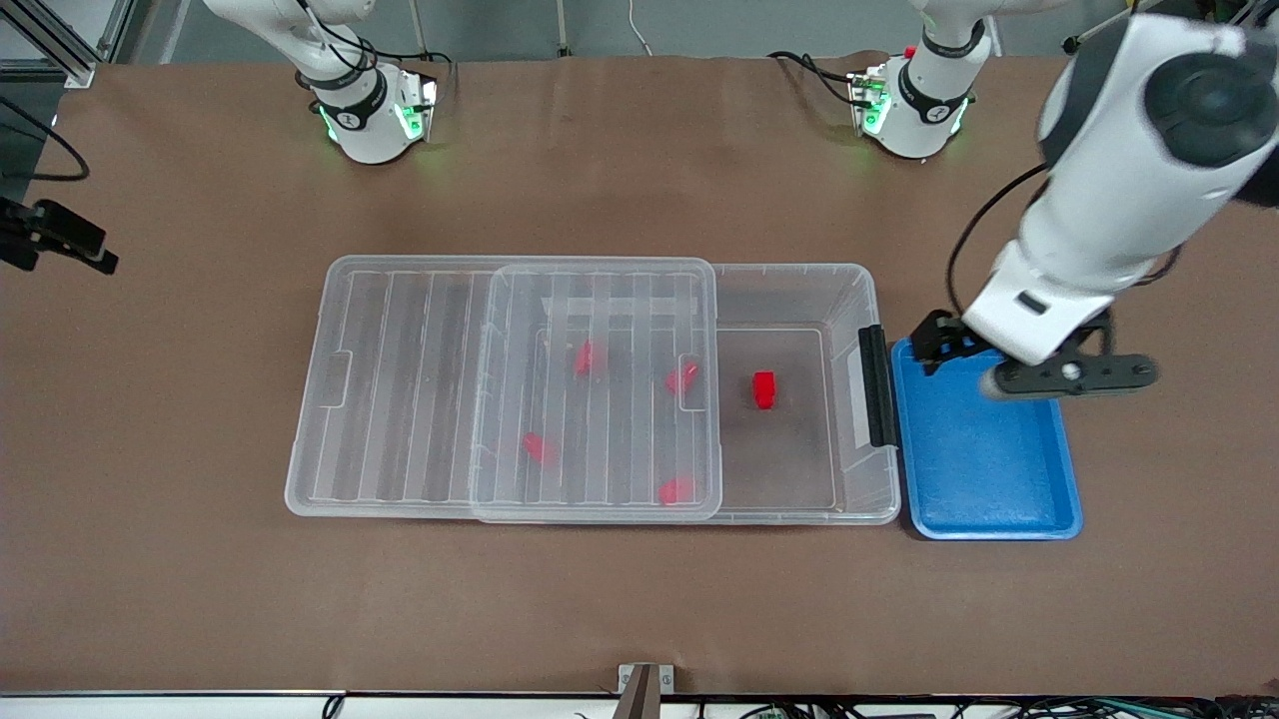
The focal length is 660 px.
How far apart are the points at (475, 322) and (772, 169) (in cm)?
67.4
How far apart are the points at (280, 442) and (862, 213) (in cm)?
111.6
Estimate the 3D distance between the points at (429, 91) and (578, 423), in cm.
86.5
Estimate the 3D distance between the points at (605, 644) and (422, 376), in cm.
47.9
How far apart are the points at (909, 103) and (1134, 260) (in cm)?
88.0
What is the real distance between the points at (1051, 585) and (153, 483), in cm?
143.5
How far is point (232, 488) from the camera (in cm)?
107.8
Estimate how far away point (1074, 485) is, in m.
1.027
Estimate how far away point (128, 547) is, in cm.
104.2
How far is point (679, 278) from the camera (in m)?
0.995
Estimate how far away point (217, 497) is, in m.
1.072
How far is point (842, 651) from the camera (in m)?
0.978
